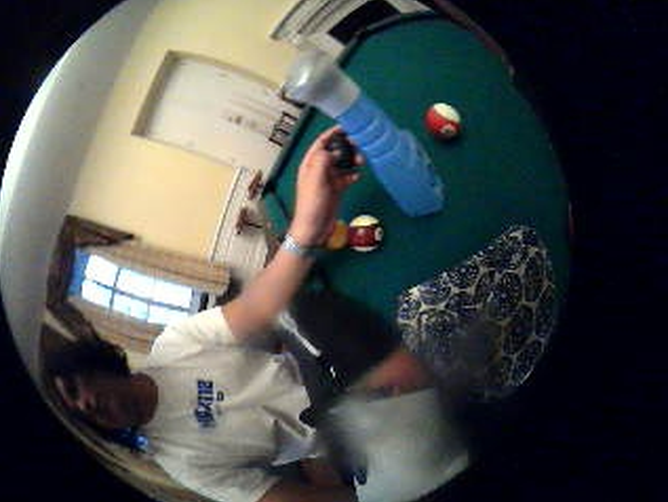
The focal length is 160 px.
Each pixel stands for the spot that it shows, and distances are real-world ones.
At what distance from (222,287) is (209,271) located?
0.998 feet

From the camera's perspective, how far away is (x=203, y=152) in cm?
174.5

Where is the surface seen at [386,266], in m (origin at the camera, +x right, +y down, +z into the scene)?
(0.084, 0.025, 0.261)

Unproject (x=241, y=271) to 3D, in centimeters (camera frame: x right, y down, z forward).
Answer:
(-149.4, 35.2, 237.9)

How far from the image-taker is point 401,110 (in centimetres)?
27.2

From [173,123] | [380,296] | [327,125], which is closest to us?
[380,296]

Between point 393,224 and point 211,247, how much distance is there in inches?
101.64

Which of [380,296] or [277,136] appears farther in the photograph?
[277,136]

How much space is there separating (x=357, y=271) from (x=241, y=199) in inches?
100.47

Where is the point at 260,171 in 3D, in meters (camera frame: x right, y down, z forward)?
(-1.010, -1.140, 1.997)

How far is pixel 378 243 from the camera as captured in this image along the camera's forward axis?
0.917 ft

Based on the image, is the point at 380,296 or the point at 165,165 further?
the point at 165,165

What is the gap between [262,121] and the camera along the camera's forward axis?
6.444 feet

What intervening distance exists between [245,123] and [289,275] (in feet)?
9.527

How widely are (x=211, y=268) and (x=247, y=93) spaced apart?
283.1 cm

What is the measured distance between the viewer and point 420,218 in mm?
235

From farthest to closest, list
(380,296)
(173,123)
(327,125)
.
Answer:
(173,123) > (327,125) > (380,296)

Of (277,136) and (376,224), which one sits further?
(277,136)

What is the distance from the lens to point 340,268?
0.329m

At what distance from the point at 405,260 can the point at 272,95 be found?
310.1 centimetres

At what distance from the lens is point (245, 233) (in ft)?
7.647

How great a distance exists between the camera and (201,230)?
1.906 metres

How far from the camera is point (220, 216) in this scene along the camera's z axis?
206.2 cm
